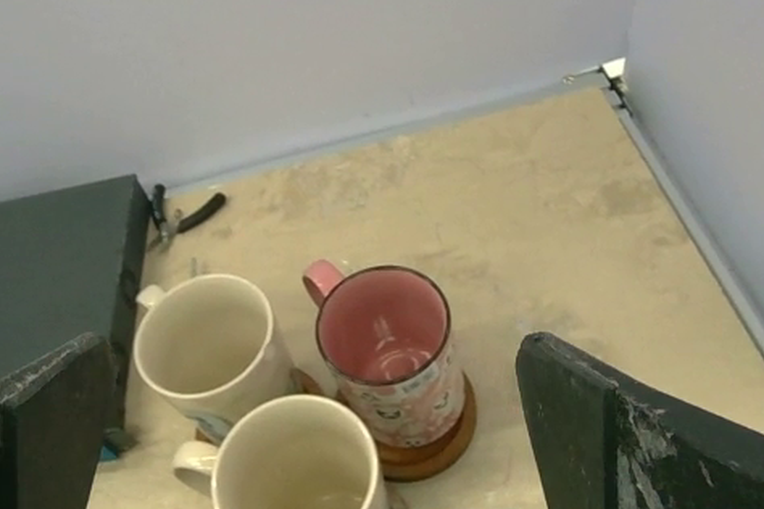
- need to line the fingers up with the cream mug at x=292, y=471, which way, left or right?
- Left.
- How far past the fingertips, in the pointing direction, is the cream mug at x=292, y=471?
- 10.2 cm.
